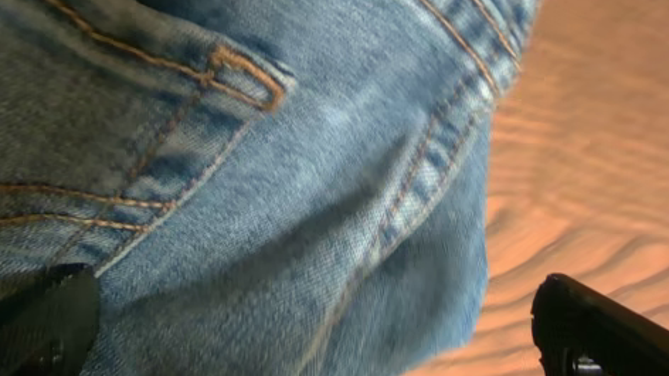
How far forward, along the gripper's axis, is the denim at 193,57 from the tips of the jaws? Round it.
4 centimetres
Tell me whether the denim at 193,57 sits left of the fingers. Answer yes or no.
yes
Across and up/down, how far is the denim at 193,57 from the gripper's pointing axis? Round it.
3 centimetres left, 4 centimetres up
